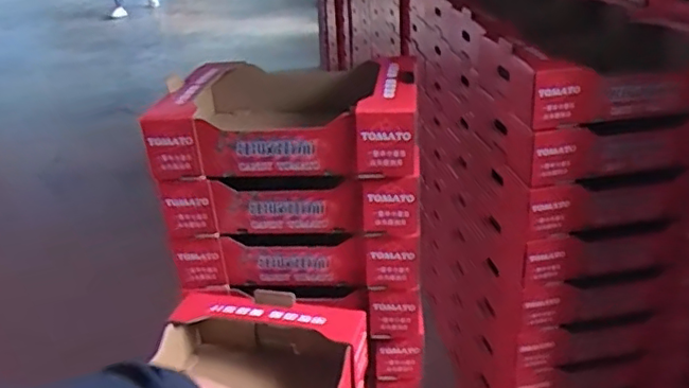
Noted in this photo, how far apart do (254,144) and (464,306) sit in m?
0.912

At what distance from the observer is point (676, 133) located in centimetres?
111.5

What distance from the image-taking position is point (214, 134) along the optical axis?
3.046ft

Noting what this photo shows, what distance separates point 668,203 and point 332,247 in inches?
24.58

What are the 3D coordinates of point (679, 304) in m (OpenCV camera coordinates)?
(0.650, 0.215, 1.251)

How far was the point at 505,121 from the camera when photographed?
1.188 metres

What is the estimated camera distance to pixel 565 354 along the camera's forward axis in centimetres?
127.6

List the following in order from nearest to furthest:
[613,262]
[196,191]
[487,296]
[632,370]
[196,191]
[613,262]
[632,370]
[487,296]

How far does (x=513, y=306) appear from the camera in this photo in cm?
125.8

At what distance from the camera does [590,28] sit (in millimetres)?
1497

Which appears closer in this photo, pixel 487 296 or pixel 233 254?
pixel 233 254

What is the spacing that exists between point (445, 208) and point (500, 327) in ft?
1.987

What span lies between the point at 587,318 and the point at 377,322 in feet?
1.473

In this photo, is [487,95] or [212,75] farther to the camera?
[487,95]

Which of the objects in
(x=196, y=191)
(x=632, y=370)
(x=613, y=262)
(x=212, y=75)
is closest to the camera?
(x=196, y=191)

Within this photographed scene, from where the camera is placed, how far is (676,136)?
1118 mm

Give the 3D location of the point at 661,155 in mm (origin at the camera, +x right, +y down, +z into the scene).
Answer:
(555, -68, 1129)

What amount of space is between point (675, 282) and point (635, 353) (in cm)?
17.8

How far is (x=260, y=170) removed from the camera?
0.959m

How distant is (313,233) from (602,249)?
555 mm

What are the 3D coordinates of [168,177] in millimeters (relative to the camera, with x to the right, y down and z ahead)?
(-268, -25, 982)

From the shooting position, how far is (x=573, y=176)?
1119 mm
